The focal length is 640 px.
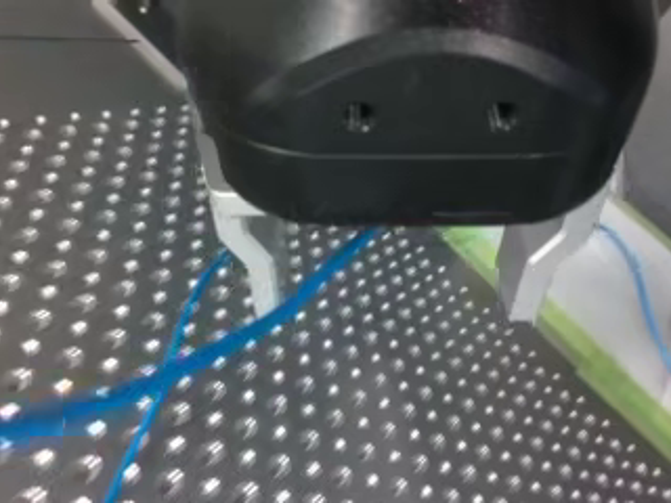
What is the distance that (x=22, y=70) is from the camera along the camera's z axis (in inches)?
13.80

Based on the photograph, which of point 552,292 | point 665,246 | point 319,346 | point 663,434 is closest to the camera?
point 319,346

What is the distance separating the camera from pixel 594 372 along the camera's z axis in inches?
17.01

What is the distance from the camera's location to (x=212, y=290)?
301 millimetres

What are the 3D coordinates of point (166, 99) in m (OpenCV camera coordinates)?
(-0.106, -0.095, 0.405)

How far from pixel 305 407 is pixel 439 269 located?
0.594 feet

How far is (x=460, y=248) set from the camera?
465 mm

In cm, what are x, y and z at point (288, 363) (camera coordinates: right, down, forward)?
(-2.2, 5.2, 29.1)

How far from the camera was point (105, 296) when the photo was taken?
0.874 ft

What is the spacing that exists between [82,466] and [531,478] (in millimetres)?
218

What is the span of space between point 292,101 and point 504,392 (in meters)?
0.318

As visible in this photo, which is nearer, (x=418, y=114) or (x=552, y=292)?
(x=418, y=114)

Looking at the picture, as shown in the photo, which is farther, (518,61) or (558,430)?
(558,430)

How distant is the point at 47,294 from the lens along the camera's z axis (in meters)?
0.254

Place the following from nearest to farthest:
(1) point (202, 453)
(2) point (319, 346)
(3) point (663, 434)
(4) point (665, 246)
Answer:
(1) point (202, 453) < (2) point (319, 346) < (3) point (663, 434) < (4) point (665, 246)

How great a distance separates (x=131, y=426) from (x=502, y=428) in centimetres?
19.8

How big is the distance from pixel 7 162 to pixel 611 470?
0.355m

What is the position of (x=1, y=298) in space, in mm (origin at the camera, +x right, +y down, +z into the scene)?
(-125, 18, 241)

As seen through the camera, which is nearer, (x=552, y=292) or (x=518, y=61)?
(x=518, y=61)

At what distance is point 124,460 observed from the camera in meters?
0.218

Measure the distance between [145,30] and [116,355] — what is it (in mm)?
282

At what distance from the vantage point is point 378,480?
0.268 meters

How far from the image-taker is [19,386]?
21.9 cm
